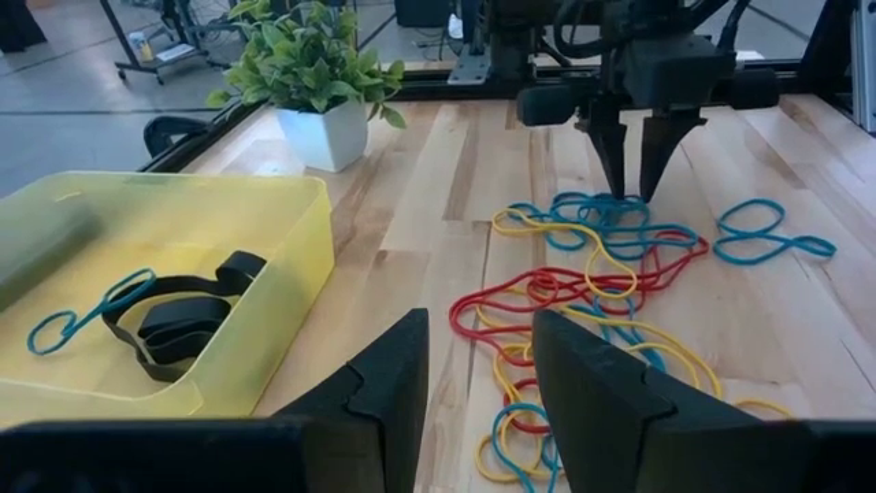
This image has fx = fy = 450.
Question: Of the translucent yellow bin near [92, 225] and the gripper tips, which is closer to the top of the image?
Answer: The translucent yellow bin near [92, 225] is closer to the top edge than the gripper tips.

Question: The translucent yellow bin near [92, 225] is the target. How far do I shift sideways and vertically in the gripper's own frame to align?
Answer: It's 0.317 m left and 0.055 m down in the gripper's frame.

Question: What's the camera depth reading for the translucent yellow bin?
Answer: Roughly 0.383 m.

